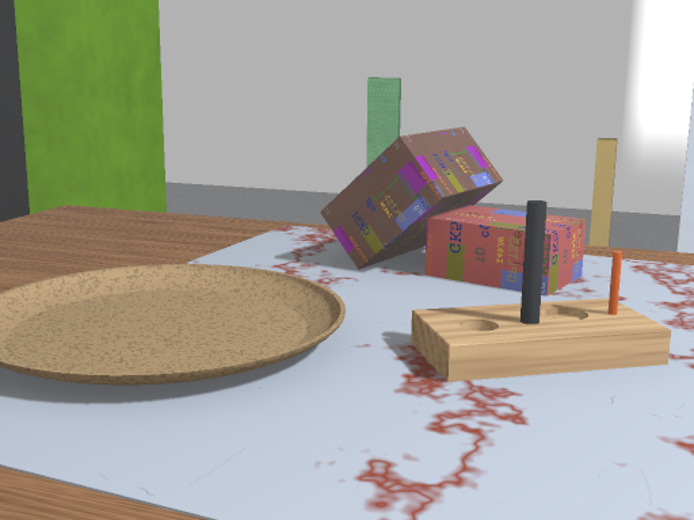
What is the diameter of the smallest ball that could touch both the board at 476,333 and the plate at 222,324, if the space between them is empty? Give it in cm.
~3.3 centimeters.
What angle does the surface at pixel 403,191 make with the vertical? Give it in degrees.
~0°.
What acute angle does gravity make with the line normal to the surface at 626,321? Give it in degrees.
~0°.
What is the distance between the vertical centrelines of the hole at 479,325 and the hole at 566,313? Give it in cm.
~5.0 centimeters.
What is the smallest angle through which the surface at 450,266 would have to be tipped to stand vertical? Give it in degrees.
~0°.
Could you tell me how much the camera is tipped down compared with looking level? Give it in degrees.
~14°.
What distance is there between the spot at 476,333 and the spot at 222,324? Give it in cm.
~13.5 centimeters.
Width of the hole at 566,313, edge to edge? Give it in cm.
~2.1 centimeters.
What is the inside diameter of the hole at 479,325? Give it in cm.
~1.8 centimeters.
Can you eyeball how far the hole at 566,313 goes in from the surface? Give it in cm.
~0.4 centimeters.
